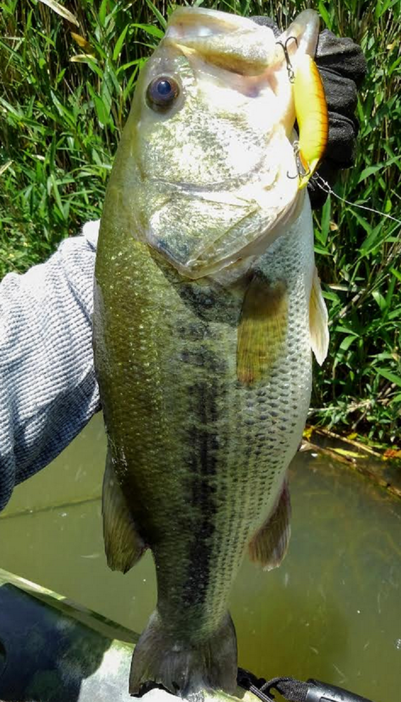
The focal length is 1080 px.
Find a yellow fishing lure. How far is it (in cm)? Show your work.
Pixel: (309, 117)
Opposite edges: (306, 183), (307, 54)
Apparent size = √((307 − 306)² + (183 − 54)²) = 129 px
True size ≈ 6.9 cm
Depth = focal length × true size / apparent size = 1080 × 6.9 / 129 = 57.8 cm
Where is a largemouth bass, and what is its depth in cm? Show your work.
Pixel: (207, 332)
Opposite edges: (187, 690), (221, 12)
Apparent size = √((221 − 187)² + (690 − 12)²) = 679 px
True size ≈ 38.3 cm
Depth = focal length × true size / apparent size = 1080 × 38.3 / 679 = 60.9 cm
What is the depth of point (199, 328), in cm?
59.8
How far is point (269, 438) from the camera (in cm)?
62.0
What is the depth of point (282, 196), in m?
0.592
